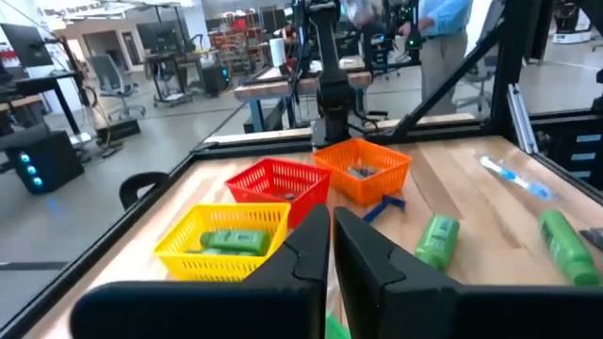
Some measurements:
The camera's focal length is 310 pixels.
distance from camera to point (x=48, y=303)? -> It's roughly 38.2 cm from the lens.
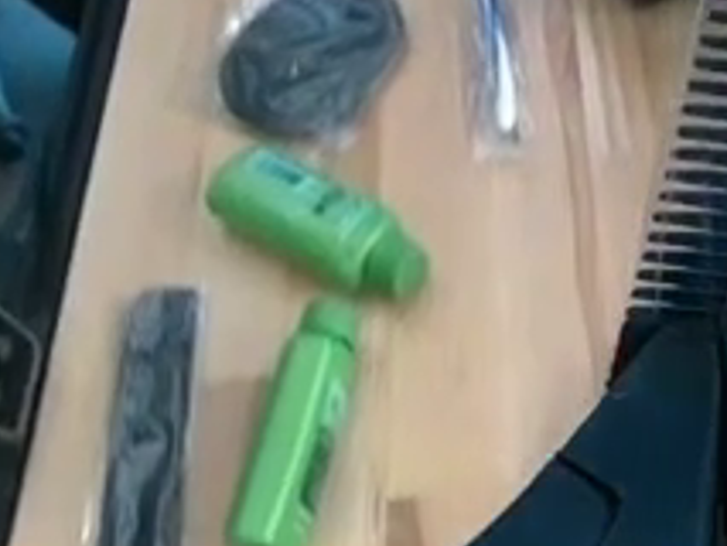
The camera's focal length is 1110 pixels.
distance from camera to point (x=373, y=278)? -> It's roughly 45.9 cm from the lens.
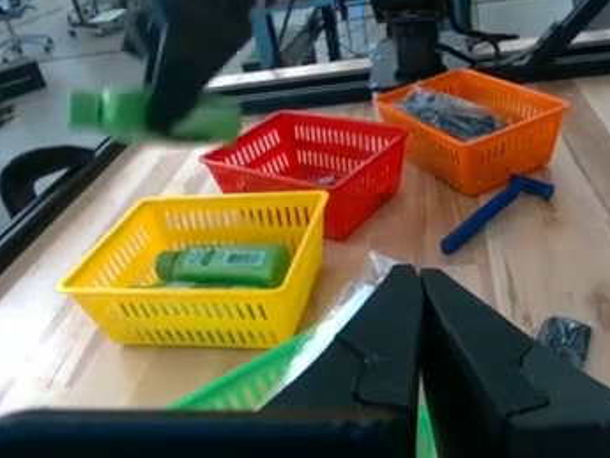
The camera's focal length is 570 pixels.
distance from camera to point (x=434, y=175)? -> It's roughly 51.2 cm from the lens.
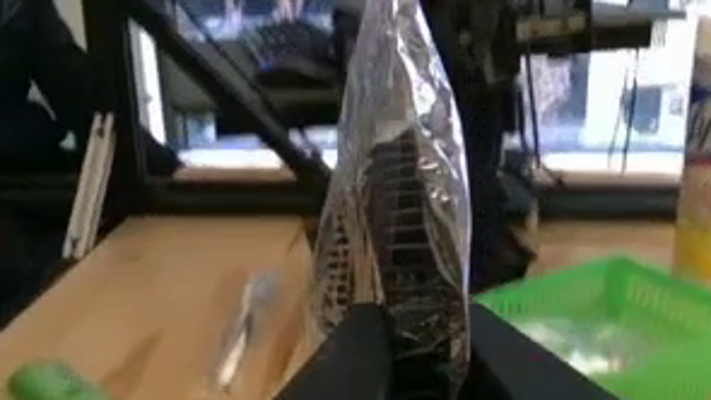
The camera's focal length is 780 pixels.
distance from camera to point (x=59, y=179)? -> It's roughly 87.0 cm from the lens.
